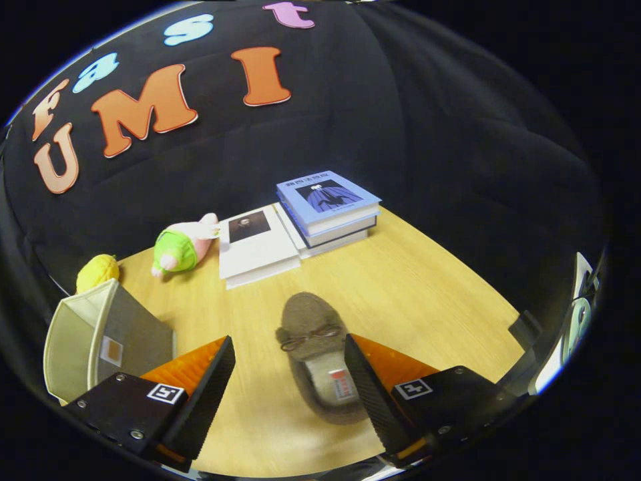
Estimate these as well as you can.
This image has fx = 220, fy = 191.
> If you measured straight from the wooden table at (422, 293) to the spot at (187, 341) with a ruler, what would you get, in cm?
about 41.8 cm
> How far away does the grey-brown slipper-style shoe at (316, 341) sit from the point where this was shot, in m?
about 0.215 m
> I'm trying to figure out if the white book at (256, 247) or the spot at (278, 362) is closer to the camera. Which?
the spot at (278, 362)
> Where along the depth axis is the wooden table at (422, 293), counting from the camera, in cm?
about 32.7 cm
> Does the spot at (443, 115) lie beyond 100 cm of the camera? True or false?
false
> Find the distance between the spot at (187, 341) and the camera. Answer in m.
about 0.295 m
